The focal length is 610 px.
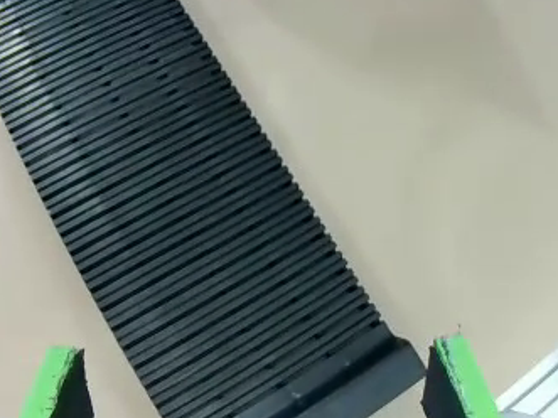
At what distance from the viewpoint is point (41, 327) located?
42.8 centimetres

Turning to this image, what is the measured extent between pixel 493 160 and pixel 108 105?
343 millimetres

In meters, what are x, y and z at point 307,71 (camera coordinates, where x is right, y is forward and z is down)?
(0.026, 0.529, -0.121)

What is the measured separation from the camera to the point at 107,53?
0.476m

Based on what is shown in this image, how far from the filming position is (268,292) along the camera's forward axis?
0.448 m

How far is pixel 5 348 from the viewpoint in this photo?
1.380 feet

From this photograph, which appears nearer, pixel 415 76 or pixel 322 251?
pixel 322 251

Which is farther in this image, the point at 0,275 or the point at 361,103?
the point at 361,103

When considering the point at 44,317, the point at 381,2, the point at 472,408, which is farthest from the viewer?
the point at 381,2

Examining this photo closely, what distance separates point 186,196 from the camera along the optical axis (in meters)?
0.458

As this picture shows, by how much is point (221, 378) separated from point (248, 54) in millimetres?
275

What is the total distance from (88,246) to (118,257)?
0.024 m

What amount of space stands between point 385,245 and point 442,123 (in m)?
0.130

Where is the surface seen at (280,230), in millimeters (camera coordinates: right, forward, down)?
(1, 462, 16)

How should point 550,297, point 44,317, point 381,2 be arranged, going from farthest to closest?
point 381,2 > point 550,297 > point 44,317

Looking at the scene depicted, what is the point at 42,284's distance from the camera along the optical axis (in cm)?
43.8

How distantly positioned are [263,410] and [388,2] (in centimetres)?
39.2

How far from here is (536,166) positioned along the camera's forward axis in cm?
54.8

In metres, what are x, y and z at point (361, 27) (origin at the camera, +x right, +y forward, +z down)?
(0.078, 0.552, -0.169)

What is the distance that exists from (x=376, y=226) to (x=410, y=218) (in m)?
0.032

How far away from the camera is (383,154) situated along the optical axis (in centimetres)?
52.1

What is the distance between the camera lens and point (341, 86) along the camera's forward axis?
531 mm
